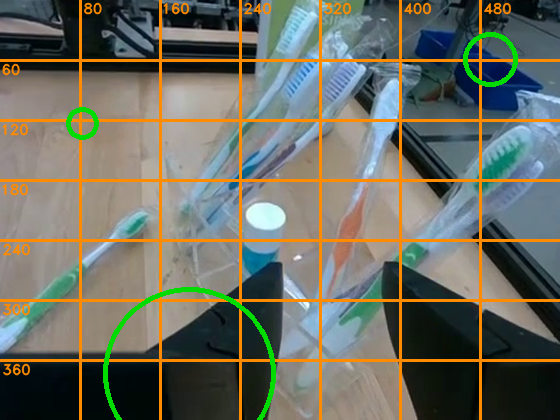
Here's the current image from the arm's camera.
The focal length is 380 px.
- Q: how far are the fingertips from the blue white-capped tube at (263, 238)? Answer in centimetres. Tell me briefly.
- About 10.5 cm straight-line.
